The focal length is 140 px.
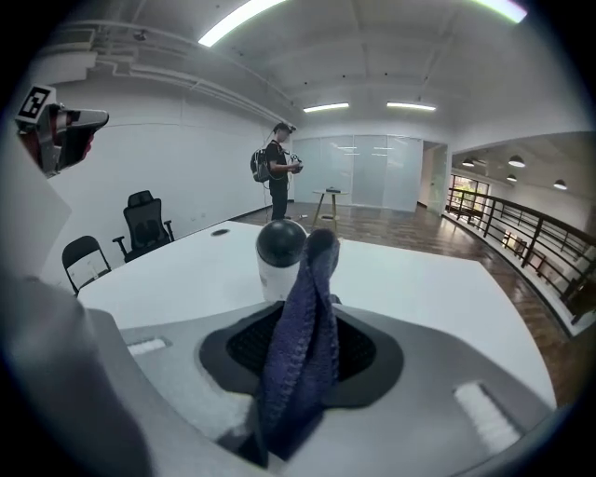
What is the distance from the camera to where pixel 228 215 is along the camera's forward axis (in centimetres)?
291.2

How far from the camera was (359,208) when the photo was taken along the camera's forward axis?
3945 mm

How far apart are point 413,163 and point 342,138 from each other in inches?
86.50

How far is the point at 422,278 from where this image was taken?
0.700ft

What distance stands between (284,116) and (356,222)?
3855 mm

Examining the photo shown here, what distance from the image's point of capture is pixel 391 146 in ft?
10.51

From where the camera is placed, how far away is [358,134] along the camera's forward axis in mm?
3431

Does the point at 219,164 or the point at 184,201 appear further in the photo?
the point at 219,164

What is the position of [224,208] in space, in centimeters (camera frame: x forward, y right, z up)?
(279.7, -170.8, 62.1)

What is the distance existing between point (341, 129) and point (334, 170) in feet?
4.31

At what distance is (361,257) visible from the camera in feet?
0.95

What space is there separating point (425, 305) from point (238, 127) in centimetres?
394.0

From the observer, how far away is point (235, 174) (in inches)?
112.56

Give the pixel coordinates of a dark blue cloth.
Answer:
[300, 362]

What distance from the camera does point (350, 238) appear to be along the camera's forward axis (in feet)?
6.79

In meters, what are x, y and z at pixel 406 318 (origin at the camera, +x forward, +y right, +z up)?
(0.150, 0.140, -0.110)

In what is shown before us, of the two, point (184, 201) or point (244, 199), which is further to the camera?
point (244, 199)

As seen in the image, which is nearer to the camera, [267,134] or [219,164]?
[219,164]
